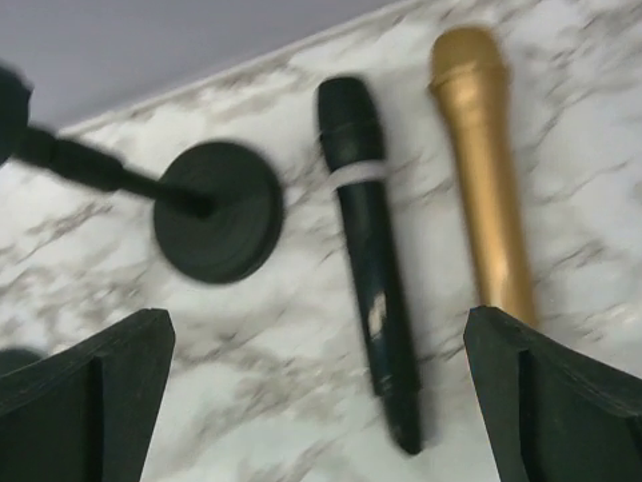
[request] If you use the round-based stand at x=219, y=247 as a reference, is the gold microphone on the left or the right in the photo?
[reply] Right
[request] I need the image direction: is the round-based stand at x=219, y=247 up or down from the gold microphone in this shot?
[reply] Down
